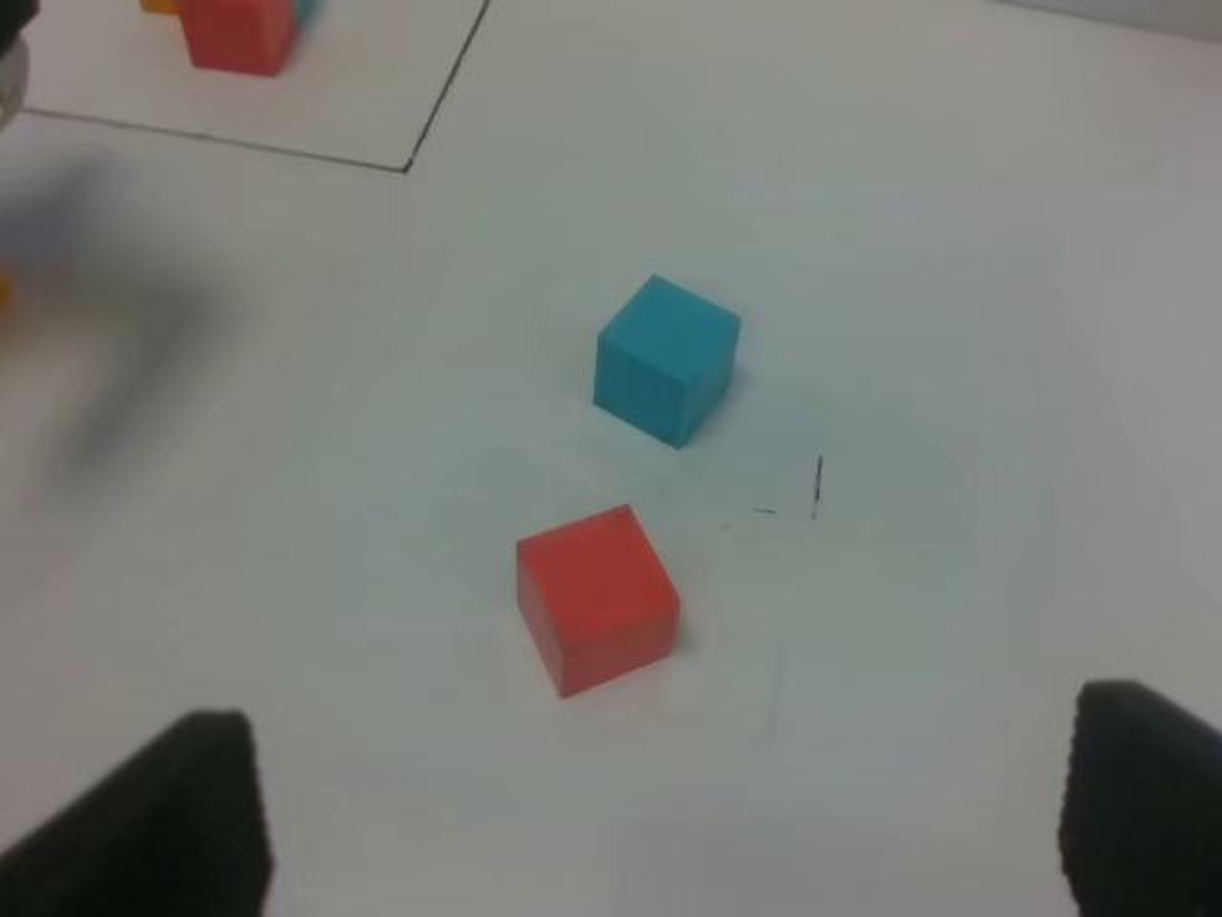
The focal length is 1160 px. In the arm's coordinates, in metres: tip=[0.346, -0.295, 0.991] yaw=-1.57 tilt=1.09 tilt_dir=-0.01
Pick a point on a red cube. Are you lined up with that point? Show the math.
Red cube: pixel (596, 597)
Where the gripper would land, going straight down: below the image
Error right in the image ≈ 0.004 m
Error up in the image ≈ 0.141 m
Image right, in the arm's axes = (cos(yaw), sin(yaw)) = (cos(-1.57), sin(-1.57)) = (0.001, -1.000)
Image up, in the arm's axes = (-sin(yaw), cos(yaw)) = (1.000, 0.001)
Move = error right · image right + error up · image up = 0.004 · (0.001, -1.000) + 0.141 · (1.000, 0.001) = (0.141, -0.004) m
Goal = tip + move = (0.346, -0.295) + (0.141, -0.004) = (0.487, -0.299) m
Length of the move = √(0.141² + (-0.004)²) = 0.141 m
Lined up (within 0.02 m)? 0.141 ≥ 0.02, so no
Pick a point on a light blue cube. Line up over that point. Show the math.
Light blue cube: pixel (665, 360)
Where the gripper would land, going straight down: below the image
Error right in the image ≈ 0.029 m
Error up in the image ≈ 0.238 m
Image right, in the arm's axes = (cos(yaw), sin(yaw)) = (cos(-1.57), sin(-1.57)) = (0.001, -1.000)
Image up, in the arm's axes = (-sin(yaw), cos(yaw)) = (1.000, 0.001)
Move = error right · image right + error up · image up = 0.029 · (0.001, -1.000) + 0.238 · (1.000, 0.001) = (0.238, -0.029) m
Goal = tip + move = (0.346, -0.295) + (0.238, -0.029) = (0.584, -0.324) m
Length of the move = √(0.238² + (-0.029)²) = 0.240 m
Lined up before moving (within 0.02 m)? 0.240 ≥ 0.02, so no
